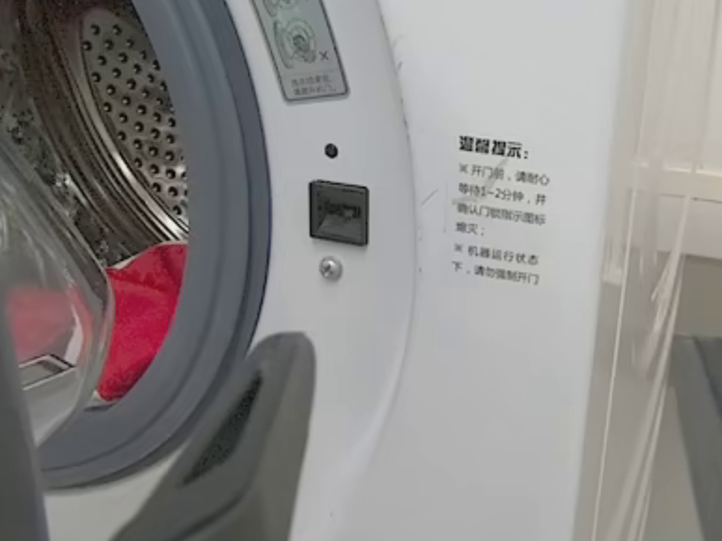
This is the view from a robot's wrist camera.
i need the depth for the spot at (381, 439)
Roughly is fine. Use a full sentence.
The distance from the camera to the spot at (381, 439) is 34 cm.

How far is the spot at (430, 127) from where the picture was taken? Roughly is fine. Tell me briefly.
The spot at (430, 127) is at a depth of 28 cm.

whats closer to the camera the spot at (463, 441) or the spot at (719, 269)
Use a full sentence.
Between the spot at (463, 441) and the spot at (719, 269), the one closer to the camera is the spot at (463, 441).

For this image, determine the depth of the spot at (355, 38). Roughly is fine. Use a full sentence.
The photo places the spot at (355, 38) at a depth of 30 cm.

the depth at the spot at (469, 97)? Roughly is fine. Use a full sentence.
In camera coordinates, the spot at (469, 97) has a depth of 27 cm.

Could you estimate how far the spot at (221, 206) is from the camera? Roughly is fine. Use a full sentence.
From where the picture was taken, the spot at (221, 206) is about 34 cm away.

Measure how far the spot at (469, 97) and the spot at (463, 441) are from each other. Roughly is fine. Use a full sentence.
The 3D distance between the spot at (469, 97) and the spot at (463, 441) comes to 12 cm.

